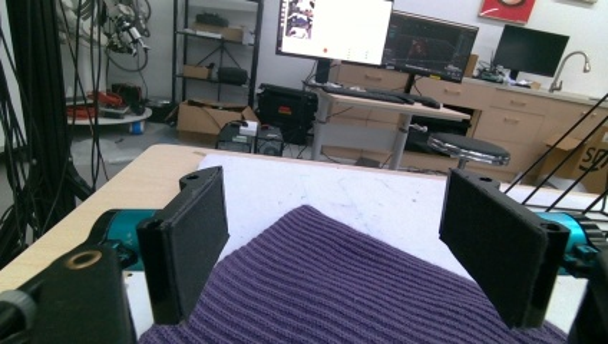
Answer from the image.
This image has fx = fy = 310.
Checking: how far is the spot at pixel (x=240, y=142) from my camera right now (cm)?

about 151.8 centimeters

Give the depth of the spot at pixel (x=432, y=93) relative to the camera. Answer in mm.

about 2499 millimeters

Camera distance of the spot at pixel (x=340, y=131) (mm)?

about 1939 millimeters

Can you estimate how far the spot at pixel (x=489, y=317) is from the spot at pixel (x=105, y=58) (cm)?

about 327.3 centimeters

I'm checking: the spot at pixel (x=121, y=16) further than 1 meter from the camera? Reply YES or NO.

YES

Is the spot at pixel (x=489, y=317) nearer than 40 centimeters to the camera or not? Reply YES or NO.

YES

